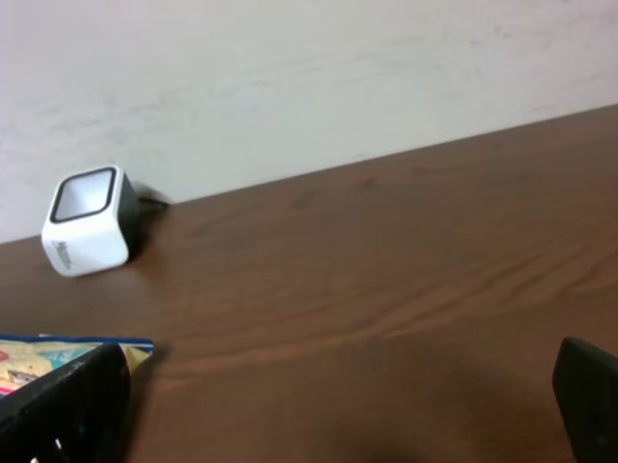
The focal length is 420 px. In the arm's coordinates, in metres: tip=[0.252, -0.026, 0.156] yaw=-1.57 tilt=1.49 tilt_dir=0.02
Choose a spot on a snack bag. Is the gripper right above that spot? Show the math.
Snack bag: at (5, 367)
Where the gripper would land: below the image
Gap right in the image ~ -0.231 m
Gap up in the image ~ 0.117 m
Image right, in the arm's axes = (cos(yaw), sin(yaw)) = (cos(-1.57), sin(-1.57)) = (0.001, -1.000)
Image up, in the arm's axes = (-sin(yaw), cos(yaw)) = (1.000, 0.001)
Move = gap right * image right + gap up * image up = -0.231 * (0.001, -1.000) + 0.117 * (1.000, 0.001) = (0.117, 0.231) m
Goal = tip + move = (0.252, -0.026) + (0.117, 0.231) = (0.369, 0.205) m
Distance to move = sqrt(0.117**2 + 0.231**2) = 0.259 m
Lined up (within 0.02 m)? 0.259 >= 0.02, so no
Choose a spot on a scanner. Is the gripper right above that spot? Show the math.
Scanner: at (90, 221)
Where the gripper would land: below the image
Gap right in the image ~ -0.288 m
Gap up in the image ~ 0.324 m
Image right, in the arm's axes = (cos(yaw), sin(yaw)) = (cos(-1.57), sin(-1.57)) = (0.001, -1.000)
Image up, in the arm's axes = (-sin(yaw), cos(yaw)) = (1.000, 0.001)
Move = gap right * image right + gap up * image up = -0.288 * (0.001, -1.000) + 0.324 * (1.000, 0.001) = (0.324, 0.288) m
Goal = tip + move = (0.252, -0.026) + (0.324, 0.288) = (0.576, 0.262) m
Distance to move = sqrt(0.324**2 + 0.288**2) = 0.433 m
Lined up (within 0.02 m)? 0.433 >= 0.02, so no
